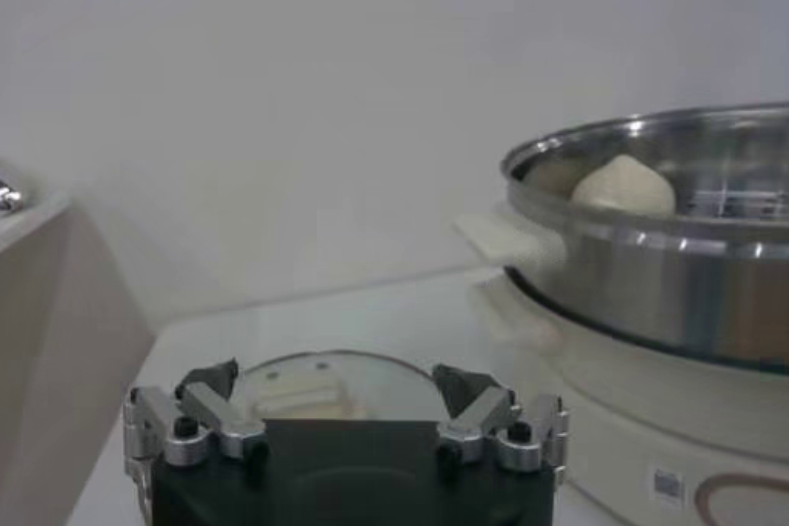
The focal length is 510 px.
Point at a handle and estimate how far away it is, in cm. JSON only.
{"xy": [509, 240], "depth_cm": 30.8}
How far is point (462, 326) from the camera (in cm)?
57.3
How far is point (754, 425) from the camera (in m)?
0.250
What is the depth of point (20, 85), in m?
0.605
